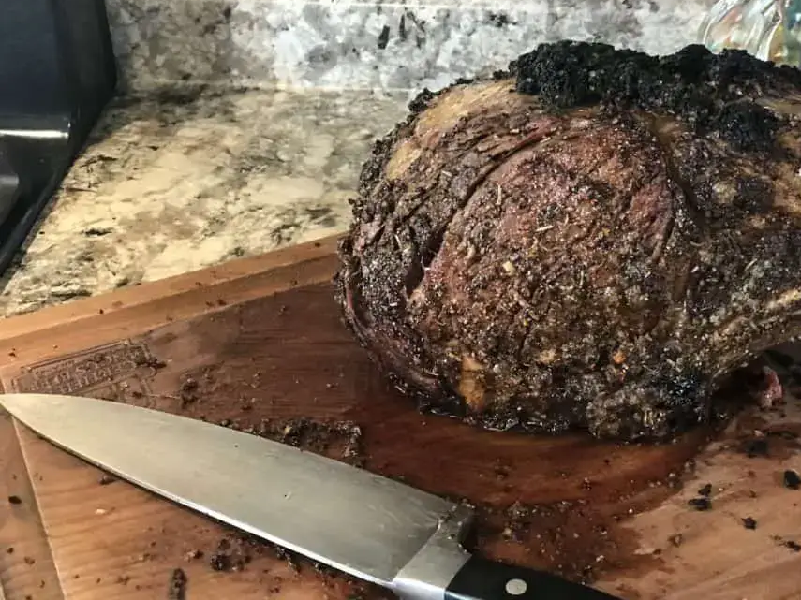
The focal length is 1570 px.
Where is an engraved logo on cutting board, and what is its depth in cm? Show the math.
Position in the image: (96, 373)
Opposite edges: (13, 379), (163, 364)
Size in the image = √((163 − 13)² + (379 − 364)²) = 151 px
Real size ≈ 6.1 cm
Depth = focal length × real size / size in the image = 1570 × 6.1 / 151 = 63.4 cm
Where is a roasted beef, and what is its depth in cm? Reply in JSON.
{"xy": [624, 238], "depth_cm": 56.6}
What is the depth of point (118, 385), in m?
0.629
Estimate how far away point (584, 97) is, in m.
0.587
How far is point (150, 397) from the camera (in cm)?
62.2
